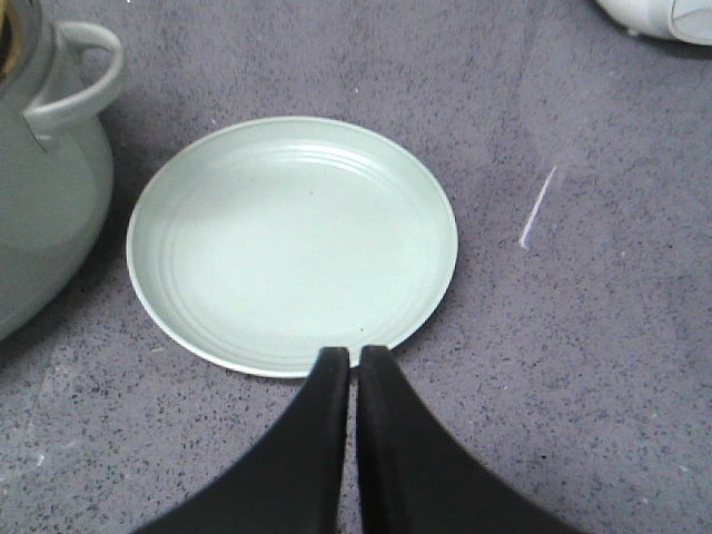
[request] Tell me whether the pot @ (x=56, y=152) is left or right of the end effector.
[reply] Left.
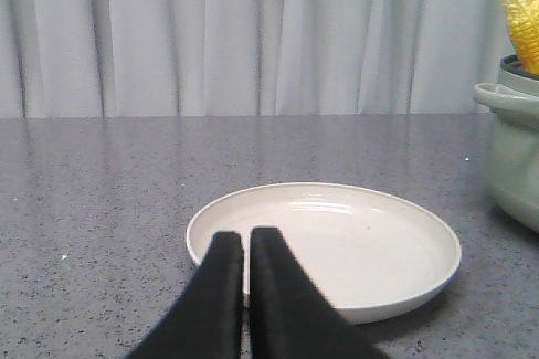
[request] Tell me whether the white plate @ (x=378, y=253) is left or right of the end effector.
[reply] Right.
